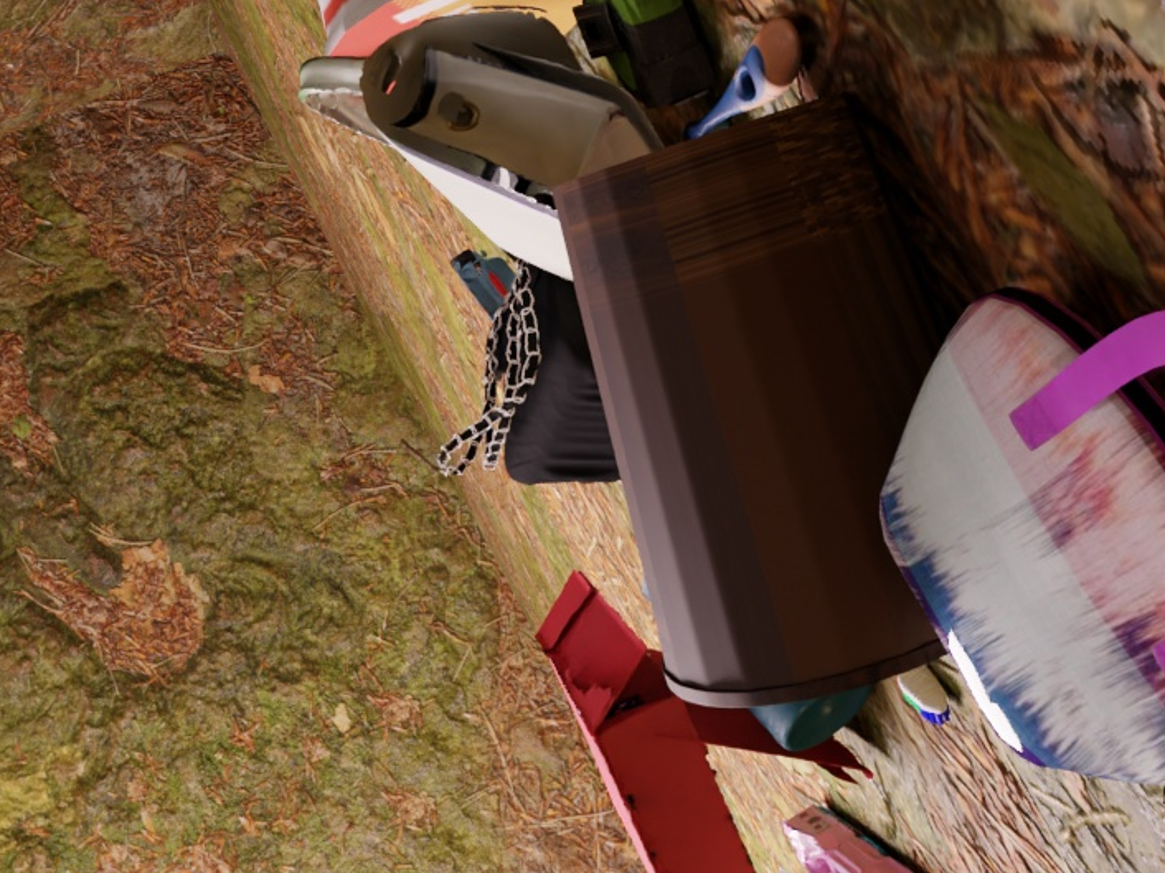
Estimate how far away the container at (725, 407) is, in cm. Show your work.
Opposite edges: (717, 132), (848, 690)
Physical span ≈ 18.9 cm
Span in the image = √((848 − 717)² + (690 − 132)²) = 573 px
Focal length ≈ 1510 px
Distance from the camera = focal length × physical span ÷ span in the image = 1510 × 18.9 ÷ 573 = 49.8 cm
